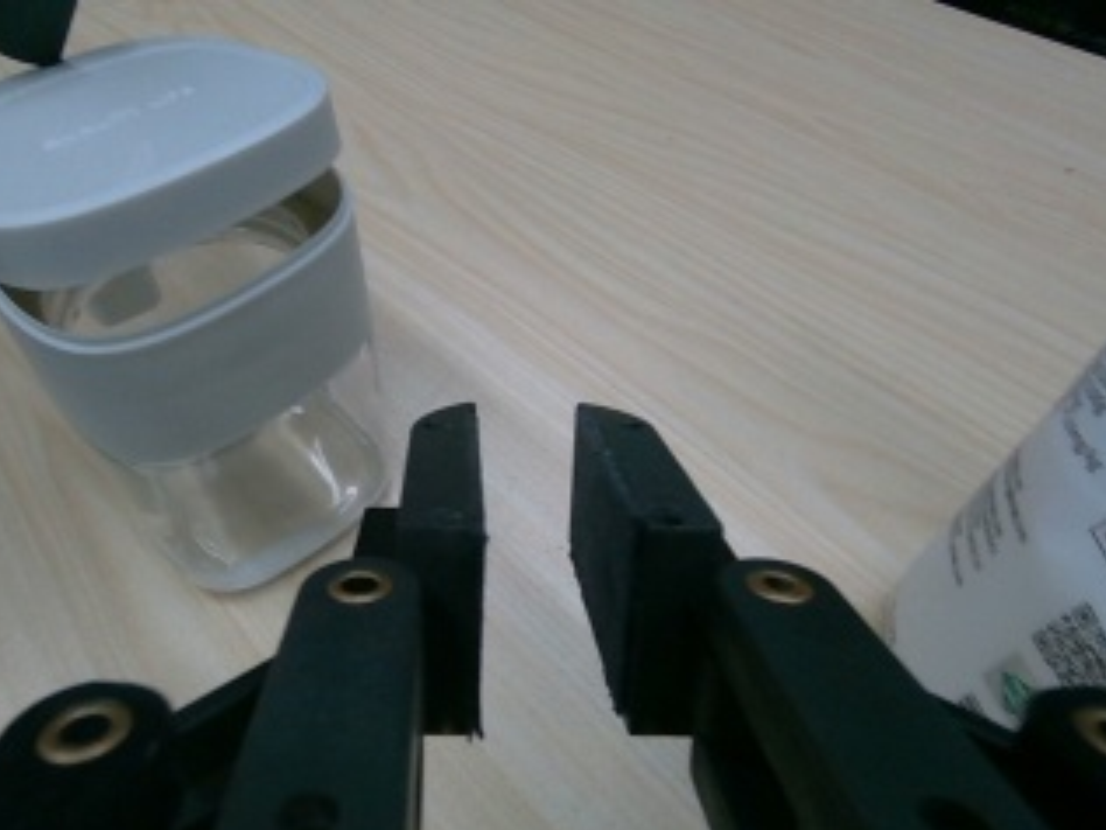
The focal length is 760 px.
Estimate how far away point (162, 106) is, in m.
0.149
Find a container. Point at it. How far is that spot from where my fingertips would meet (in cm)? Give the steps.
Where the fingertips would meet: pixel (521, 464), depth ≈ 11.2 cm
Container: pixel (124, 176), depth ≈ 12.7 cm
Forward = object depth − fingertip depth = 12.7 − 11.2 = 1.5 cm
Right of the fingertips ≈ -6.5 cm
Down from the fingertips ≈ -4.7 cm
Straight-line distance = √(forward² + right² + down²) = √(1.5² + (-6.5)² + (-4.7)²) = 8.2 cm
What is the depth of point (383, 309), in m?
0.287
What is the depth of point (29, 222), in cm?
11.9
